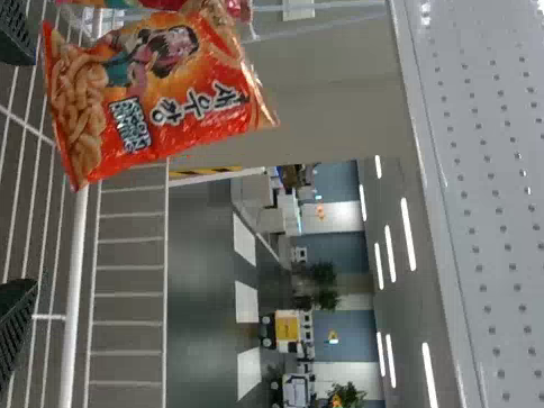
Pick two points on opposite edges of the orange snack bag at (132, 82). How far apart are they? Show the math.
True size: about 20.0 cm
Opposite edges: (50, 109), (242, 47)
Size in the image = sqrt((242 - 50)^2 + (109 - 47)^2) = 202 px
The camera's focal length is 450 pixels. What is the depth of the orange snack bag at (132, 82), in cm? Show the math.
Distance = focal length * true size / size in the image = 450 * 20.0 / 202 = 44.6 cm
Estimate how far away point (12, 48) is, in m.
0.14
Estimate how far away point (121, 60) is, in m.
0.42
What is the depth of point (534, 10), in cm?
42.9
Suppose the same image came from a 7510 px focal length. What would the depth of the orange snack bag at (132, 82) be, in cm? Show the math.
Distance = focal length * true size / size in the image = 7510 * 20.0 / 202 = 743.6 cm
